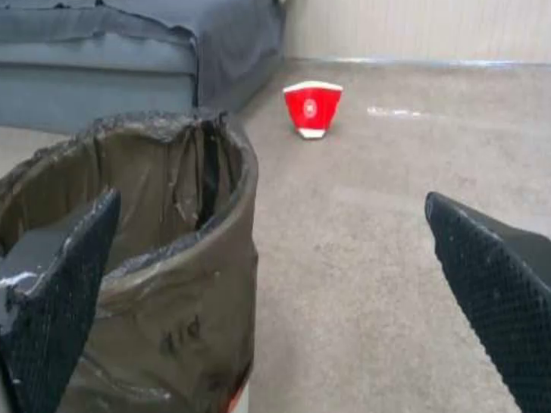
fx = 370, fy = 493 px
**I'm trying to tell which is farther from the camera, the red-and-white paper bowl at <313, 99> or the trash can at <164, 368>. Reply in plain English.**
In this photo, of the red-and-white paper bowl at <313, 99> and the trash can at <164, 368>, the more distant one is the red-and-white paper bowl.

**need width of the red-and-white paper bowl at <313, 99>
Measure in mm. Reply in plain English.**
Edge to edge, the red-and-white paper bowl at <313, 99> spans 125 millimetres.

